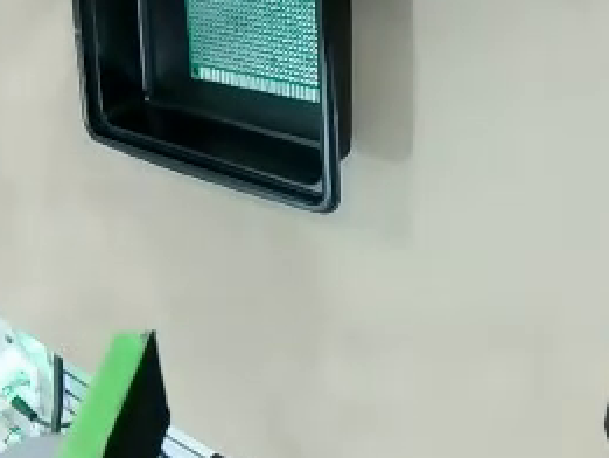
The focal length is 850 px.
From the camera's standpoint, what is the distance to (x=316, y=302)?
1.201 feet

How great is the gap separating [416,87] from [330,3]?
0.147ft

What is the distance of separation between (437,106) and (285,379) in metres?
0.172

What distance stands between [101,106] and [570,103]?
0.206 m

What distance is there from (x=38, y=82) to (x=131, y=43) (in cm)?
10.8

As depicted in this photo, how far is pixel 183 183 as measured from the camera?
0.392 metres

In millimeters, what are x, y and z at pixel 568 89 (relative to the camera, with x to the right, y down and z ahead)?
(84, -43, 253)

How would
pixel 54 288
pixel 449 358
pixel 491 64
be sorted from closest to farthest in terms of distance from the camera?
pixel 491 64
pixel 449 358
pixel 54 288

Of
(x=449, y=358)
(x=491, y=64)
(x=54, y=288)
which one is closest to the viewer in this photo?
(x=491, y=64)

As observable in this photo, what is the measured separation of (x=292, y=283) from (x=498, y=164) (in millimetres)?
123

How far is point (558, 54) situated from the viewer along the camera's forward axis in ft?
0.821

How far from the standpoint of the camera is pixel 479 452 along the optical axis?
0.339m

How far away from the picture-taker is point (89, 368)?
529 mm

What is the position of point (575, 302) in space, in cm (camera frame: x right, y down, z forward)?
(9.4, 2.7, 28.2)

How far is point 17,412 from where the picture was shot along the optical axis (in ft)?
2.906

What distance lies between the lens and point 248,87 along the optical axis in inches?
13.39

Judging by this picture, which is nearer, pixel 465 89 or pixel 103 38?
pixel 465 89

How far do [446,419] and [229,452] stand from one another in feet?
0.527

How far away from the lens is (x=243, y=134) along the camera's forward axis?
0.342 m

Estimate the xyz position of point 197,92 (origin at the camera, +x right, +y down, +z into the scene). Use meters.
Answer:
(-0.047, -0.059, 0.360)

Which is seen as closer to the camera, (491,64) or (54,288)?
(491,64)

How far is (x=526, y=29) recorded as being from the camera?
0.253m
